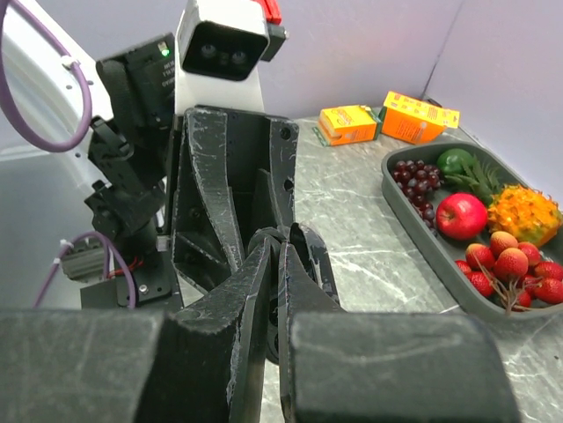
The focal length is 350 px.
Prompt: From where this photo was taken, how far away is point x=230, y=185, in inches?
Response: Looks like 8.7 in.

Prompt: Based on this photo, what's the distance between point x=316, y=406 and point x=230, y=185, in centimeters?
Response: Around 19.9 cm, point to point.

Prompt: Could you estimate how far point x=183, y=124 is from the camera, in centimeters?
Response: Around 19.1 cm.

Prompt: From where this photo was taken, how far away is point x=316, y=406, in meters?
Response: Close to 0.029 m.

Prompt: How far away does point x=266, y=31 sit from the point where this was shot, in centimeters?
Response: Somewhere near 18.9 cm.

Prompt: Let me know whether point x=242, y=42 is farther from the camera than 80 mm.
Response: Yes.

